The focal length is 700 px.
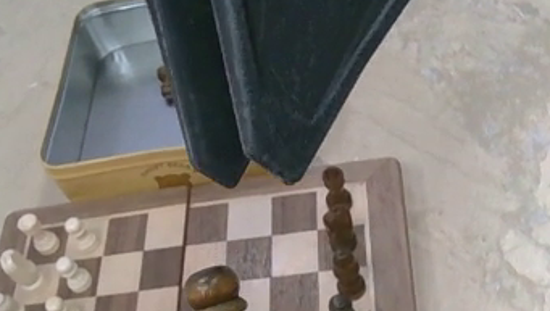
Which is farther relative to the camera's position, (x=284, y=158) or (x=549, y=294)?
(x=549, y=294)

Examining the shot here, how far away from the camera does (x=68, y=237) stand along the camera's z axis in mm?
481

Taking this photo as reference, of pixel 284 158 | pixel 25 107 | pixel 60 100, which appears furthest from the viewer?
pixel 25 107

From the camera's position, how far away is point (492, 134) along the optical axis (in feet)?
1.588

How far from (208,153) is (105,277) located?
12.43 inches

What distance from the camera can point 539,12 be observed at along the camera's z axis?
54.8cm

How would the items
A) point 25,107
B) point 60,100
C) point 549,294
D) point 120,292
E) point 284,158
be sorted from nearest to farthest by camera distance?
point 284,158, point 549,294, point 120,292, point 60,100, point 25,107

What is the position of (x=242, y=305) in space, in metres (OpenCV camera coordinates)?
(-0.006, 0.030, 0.137)

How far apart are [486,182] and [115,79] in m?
0.330

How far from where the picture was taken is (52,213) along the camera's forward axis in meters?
0.500

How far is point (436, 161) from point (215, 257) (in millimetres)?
166

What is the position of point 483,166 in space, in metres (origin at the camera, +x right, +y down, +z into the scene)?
(0.141, 0.008, 0.469)

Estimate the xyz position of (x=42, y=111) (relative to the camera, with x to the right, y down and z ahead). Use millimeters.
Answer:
(-202, -36, 615)

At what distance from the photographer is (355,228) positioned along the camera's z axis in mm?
430

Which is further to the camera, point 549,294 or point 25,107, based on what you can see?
point 25,107

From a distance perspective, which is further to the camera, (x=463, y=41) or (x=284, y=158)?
(x=463, y=41)

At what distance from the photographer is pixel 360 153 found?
0.501 m

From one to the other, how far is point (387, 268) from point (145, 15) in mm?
330

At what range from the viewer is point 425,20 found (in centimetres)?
57.3

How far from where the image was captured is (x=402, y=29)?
572 mm

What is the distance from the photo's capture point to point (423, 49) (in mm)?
552

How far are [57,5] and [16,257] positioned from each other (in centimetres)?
35.0

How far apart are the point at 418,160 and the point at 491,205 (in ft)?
0.203
